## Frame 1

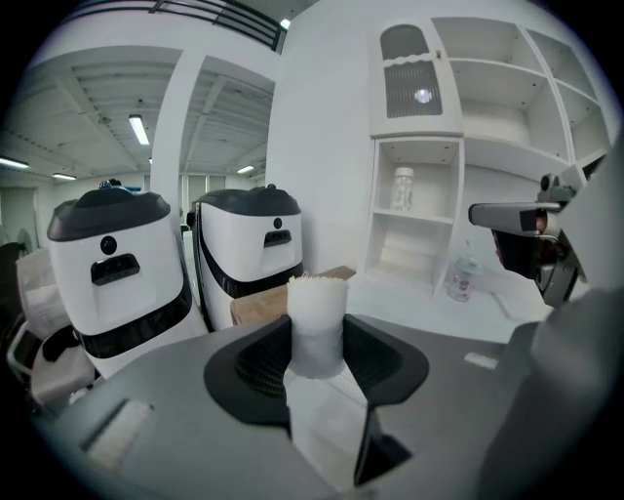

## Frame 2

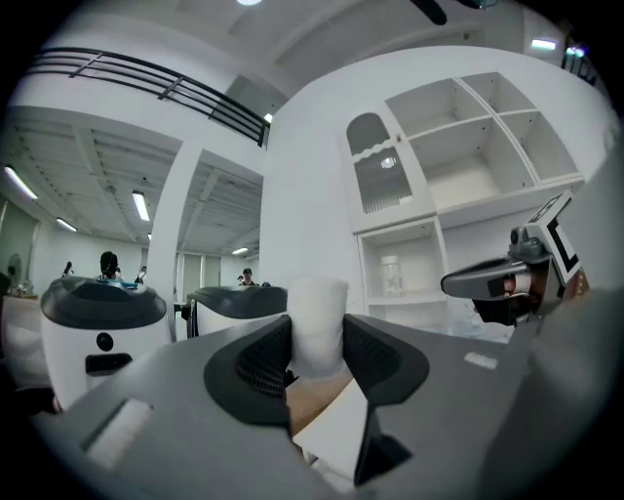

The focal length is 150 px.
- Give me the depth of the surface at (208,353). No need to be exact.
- Maybe 4 cm.
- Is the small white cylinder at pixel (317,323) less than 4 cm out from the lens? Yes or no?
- no
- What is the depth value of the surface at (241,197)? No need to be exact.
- I'd estimate 237 cm.
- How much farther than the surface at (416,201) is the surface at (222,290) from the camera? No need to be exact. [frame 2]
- 20 cm.
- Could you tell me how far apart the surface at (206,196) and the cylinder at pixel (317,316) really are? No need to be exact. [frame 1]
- Just about 78 cm.
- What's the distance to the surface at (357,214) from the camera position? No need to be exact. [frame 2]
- That's 53 cm.
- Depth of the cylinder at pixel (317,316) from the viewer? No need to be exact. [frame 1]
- Looks like 9 cm.
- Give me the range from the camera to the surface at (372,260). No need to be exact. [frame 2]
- Around 57 cm.
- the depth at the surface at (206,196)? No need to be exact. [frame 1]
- It's 59 cm away.
